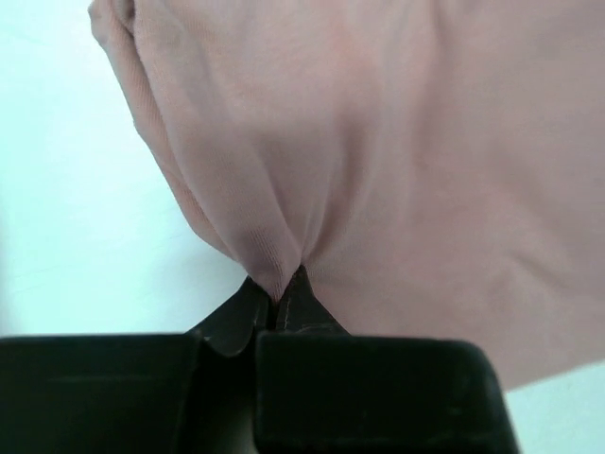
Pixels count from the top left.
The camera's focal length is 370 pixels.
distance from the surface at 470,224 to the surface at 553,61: 8.8 cm
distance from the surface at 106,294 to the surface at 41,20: 14.9 cm
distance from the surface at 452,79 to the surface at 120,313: 22.5 cm
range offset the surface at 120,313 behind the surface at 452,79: 4.6 cm
